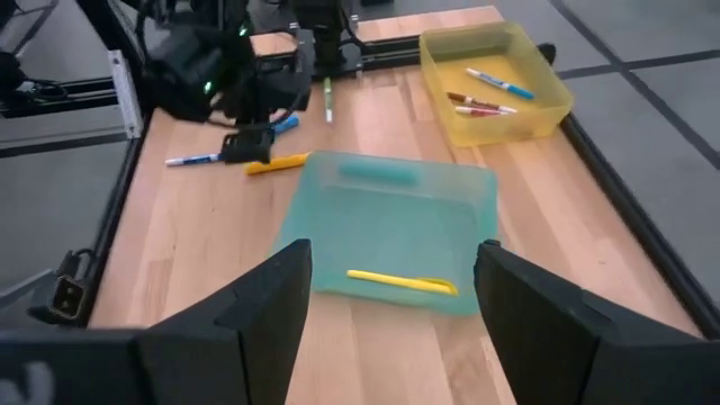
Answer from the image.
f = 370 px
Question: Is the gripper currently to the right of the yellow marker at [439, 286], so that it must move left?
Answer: no

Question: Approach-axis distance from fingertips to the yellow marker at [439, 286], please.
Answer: roughly 28.7 cm

